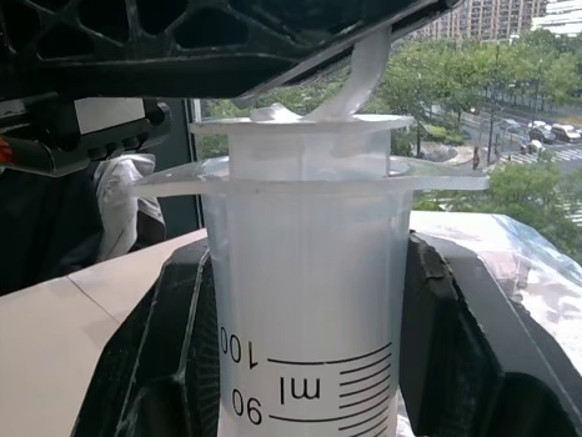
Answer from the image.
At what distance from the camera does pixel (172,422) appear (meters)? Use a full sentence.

Relative to the camera, pixel (172,422) sits at a depth of 0.061 m.

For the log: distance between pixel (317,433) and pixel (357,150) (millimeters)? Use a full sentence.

Going straight from pixel (317,433) to pixel (357,150) covers 46 mm.

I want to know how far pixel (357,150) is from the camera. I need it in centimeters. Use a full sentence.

From the lens, pixel (357,150) is about 7.3 cm away.

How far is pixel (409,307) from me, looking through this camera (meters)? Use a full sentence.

Along the camera's viewing axis, pixel (409,307) is 0.082 m out.

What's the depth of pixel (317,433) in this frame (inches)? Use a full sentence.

Pixel (317,433) lies at roughly 3.2 in from the camera.

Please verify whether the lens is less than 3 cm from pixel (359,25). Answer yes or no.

no

